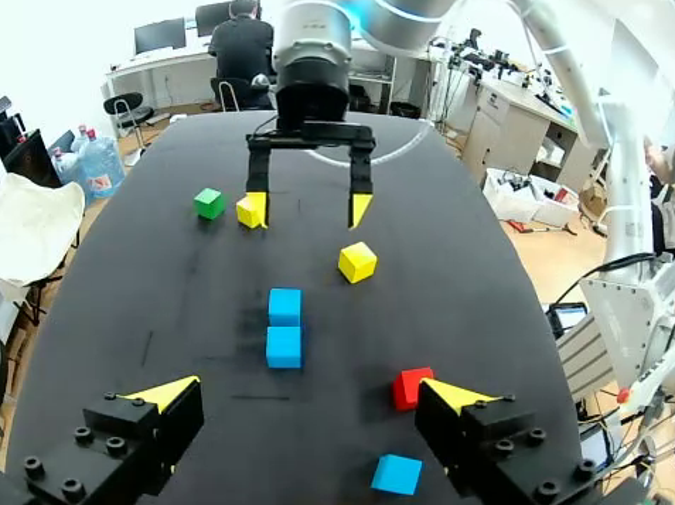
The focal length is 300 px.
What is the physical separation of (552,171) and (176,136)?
2.55 meters

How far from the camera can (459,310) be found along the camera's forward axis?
0.33 metres

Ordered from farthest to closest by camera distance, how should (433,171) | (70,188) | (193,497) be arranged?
(70,188) → (433,171) → (193,497)

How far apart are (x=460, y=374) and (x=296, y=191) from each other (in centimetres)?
34.1

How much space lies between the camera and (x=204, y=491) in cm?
17.0

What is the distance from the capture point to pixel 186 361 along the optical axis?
252 mm

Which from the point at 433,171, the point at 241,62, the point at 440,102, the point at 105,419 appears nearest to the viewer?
the point at 105,419

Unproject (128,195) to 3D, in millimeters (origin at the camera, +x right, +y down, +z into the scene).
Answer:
(-359, -106, 419)

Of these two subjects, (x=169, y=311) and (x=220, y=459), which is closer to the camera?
(x=220, y=459)

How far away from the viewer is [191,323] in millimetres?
282

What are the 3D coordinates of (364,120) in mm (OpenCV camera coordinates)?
(70, -320, 676)

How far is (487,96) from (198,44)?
8.244 ft

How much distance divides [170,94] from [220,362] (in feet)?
11.12

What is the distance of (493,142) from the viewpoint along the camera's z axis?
1.72 m

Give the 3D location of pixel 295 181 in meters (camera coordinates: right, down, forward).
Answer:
(-0.067, -0.115, 0.471)

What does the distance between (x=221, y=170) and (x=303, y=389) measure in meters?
0.39

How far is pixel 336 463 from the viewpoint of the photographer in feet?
0.68

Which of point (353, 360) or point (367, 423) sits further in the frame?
point (353, 360)

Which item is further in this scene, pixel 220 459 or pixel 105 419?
pixel 220 459

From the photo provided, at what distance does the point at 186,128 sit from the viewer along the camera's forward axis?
0.61 m

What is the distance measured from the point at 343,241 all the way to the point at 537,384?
308 mm

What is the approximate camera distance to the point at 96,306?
27.2 centimetres

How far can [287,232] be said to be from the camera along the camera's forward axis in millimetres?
388
